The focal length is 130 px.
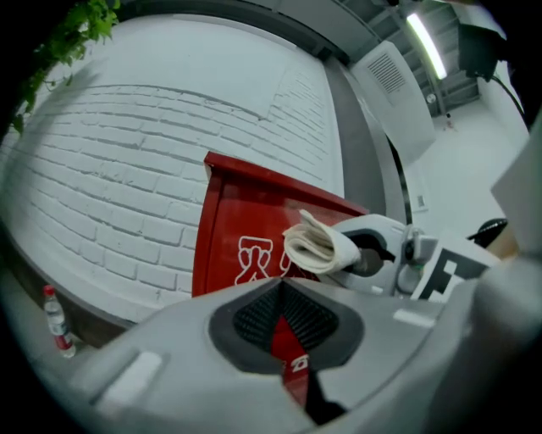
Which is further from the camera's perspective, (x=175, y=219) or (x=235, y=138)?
(x=235, y=138)

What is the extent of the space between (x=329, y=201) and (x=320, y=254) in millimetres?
130

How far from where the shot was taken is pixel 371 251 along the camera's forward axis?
139mm

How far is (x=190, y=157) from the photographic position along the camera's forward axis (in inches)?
13.72

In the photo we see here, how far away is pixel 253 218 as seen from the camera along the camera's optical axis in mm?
175

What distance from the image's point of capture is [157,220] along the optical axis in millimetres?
287

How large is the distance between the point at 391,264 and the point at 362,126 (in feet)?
2.57

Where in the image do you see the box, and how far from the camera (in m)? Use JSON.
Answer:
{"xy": [241, 233], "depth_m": 0.164}

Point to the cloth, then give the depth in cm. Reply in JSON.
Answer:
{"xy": [315, 244], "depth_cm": 14.0}

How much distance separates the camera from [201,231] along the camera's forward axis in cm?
14.3

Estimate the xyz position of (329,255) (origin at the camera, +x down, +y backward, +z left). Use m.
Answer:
(0.042, -0.126, -0.057)

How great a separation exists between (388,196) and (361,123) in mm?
456

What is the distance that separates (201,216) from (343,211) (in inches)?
10.40

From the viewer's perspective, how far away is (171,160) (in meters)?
0.32

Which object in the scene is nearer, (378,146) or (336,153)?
(378,146)

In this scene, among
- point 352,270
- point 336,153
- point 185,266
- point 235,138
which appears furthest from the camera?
point 336,153

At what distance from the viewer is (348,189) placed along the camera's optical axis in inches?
22.73

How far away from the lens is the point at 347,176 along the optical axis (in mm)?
598

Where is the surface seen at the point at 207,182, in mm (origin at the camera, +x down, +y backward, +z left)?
(-102, -366, 212)
